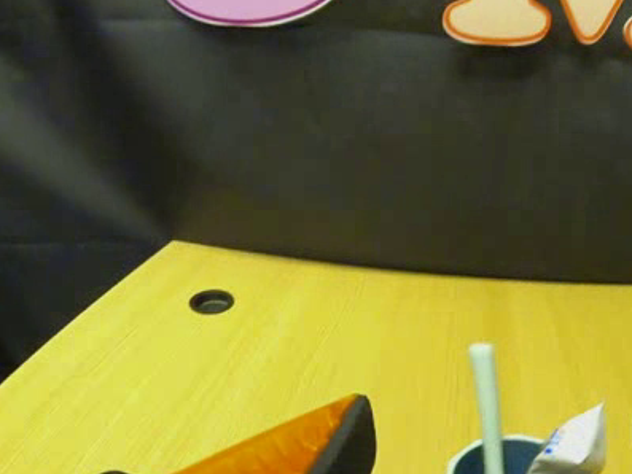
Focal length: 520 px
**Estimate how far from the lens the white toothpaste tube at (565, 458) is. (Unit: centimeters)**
18.0cm

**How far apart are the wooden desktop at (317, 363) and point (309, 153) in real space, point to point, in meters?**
0.273m

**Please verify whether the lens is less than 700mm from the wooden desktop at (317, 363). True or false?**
true

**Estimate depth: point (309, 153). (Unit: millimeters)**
600mm

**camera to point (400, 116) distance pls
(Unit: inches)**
21.7in

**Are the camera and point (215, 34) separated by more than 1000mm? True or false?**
false

